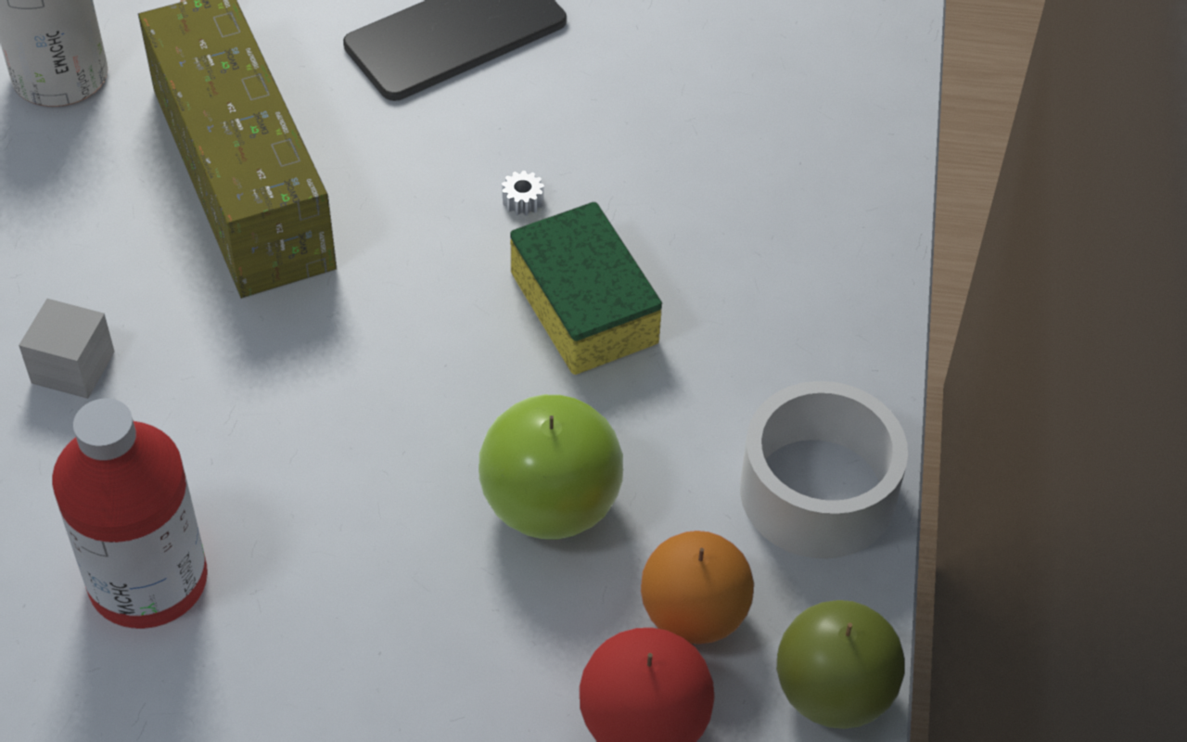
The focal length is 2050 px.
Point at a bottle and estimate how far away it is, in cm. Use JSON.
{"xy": [129, 518], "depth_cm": 107.3}
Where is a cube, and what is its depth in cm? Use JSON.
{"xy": [67, 348], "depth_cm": 122.7}
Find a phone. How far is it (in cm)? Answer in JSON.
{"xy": [445, 40], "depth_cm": 143.6}
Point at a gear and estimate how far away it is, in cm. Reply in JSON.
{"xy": [528, 197], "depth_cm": 134.2}
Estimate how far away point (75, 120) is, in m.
1.39
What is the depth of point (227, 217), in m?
1.25
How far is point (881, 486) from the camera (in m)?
1.17
